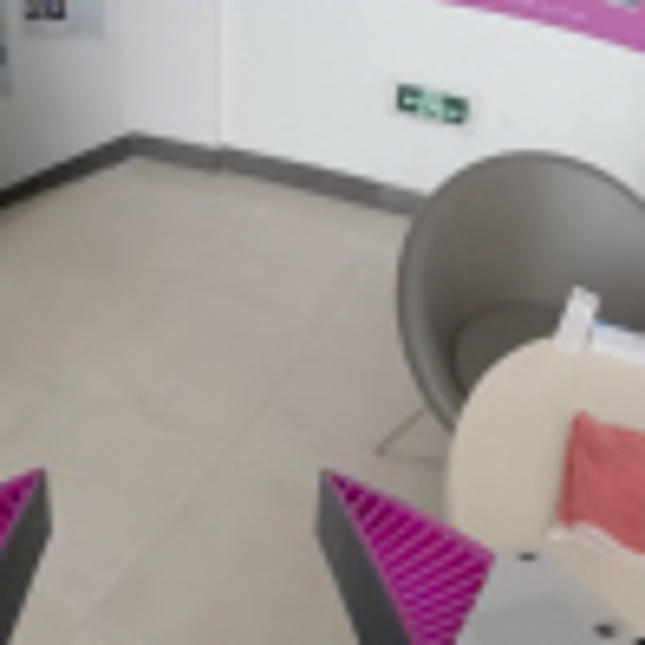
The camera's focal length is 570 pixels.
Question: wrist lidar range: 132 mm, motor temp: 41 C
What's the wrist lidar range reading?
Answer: The wrist lidar range reads 132 mm.

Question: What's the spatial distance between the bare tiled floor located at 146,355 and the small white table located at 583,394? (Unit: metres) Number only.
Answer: 1.43

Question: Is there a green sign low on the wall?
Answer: Yes, there's a small green and white sign on the wall.

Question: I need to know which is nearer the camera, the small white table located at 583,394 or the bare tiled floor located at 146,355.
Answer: small white table

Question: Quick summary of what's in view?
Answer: A blurry indoor view of a pale floor and white walls, with a grey rounded chair beside a cream table that has a reddish cloth-like item on it, and magenta-and-grey gripper fingers at the bottom.

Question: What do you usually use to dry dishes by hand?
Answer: A tea towel

